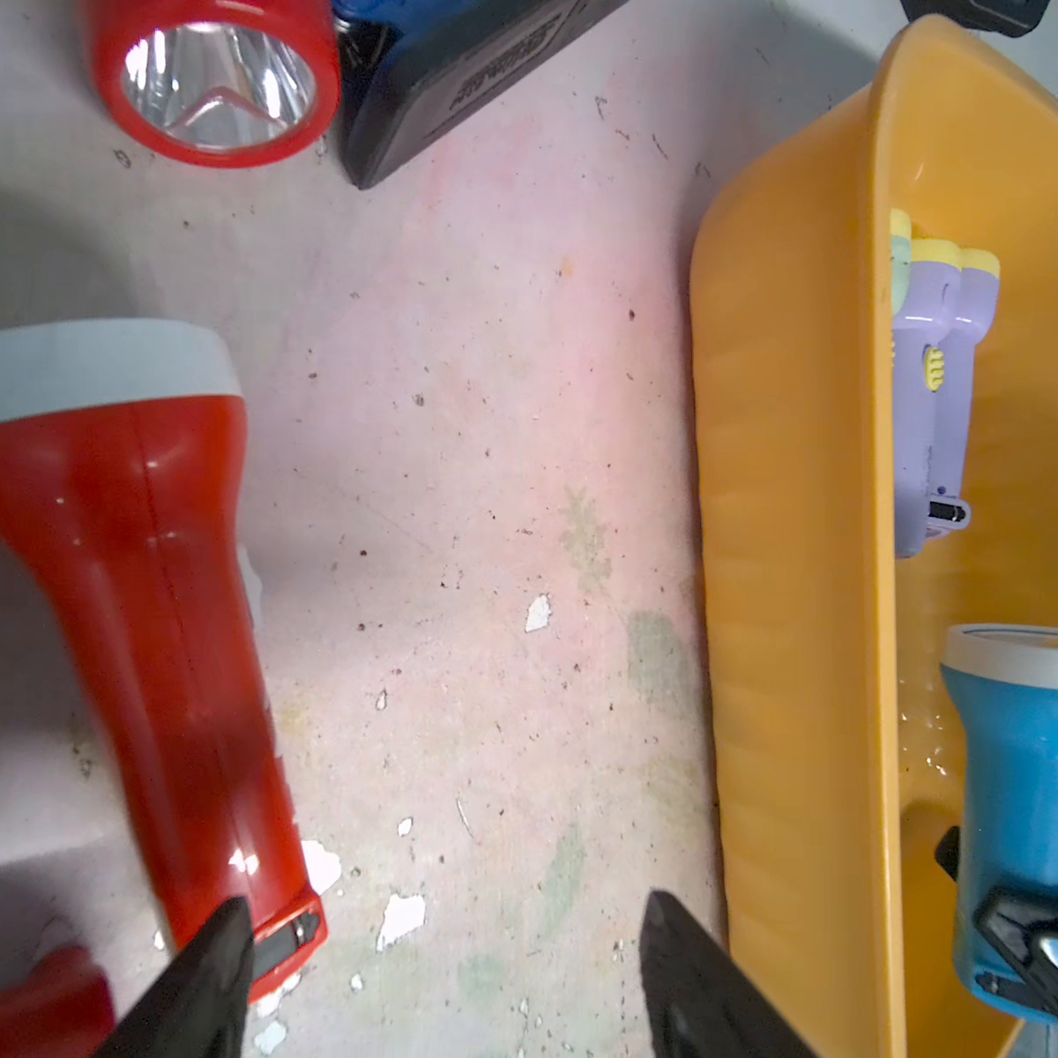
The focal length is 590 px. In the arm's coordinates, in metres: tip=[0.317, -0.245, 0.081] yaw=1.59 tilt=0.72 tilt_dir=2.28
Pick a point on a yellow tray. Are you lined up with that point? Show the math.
Yellow tray: pixel (838, 736)
Going straight down, the gripper lands at: (295, 768)
Gap right in the image ≈ 0.151 m
Gap up in the image ≈ -0.004 m
Image right, in the arm's axes = (cos(yaw), sin(yaw)) = (cos(1.59), sin(1.59)) = (-0.019, 1.000)
Image up, in the arm's axes = (-sin(yaw), cos(yaw)) = (-1.000, -0.019)
Move = gap right * image right + gap up * image up = 0.151 * (-0.019, 1.000) + (-0.004) * (-1.000, -0.019) = (0.001, 0.151) m
Goal = tip + move = (0.317, -0.245) + (0.001, 0.151) = (0.318, -0.094) m
Length of the move = sqrt(0.001^2 + 0.151^2) = 0.151 m
Lined up (within 0.02 m)? 0.151 >= 0.02, so no
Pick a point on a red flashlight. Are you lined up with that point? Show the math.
Red flashlight: pixel (215, 75)
Going straight down, the gripper lands at: (295, 768)
Gap right in the image ≈ -0.023 m
Gap up in the image ≈ 0.133 m
Image right, in the arm's axes = (cos(yaw), sin(yaw)) = (cos(1.59), sin(1.59)) = (-0.019, 1.000)
Image up, in the arm's axes = (-sin(yaw), cos(yaw)) = (-1.000, -0.019)
Move = gap right * image right + gap up * image up = -0.023 * (-0.019, 1.000) + 0.133 * (-1.000, -0.019) = (-0.133, -0.026) m
Goal = tip + move = (0.317, -0.245) + (-0.133, -0.026) = (0.184, -0.271) m
Length of the move = sqrt((-0.133)^2 + (-0.026)^2) = 0.136 m
Lined up (within 0.02 m)? 0.136 >= 0.02, so no
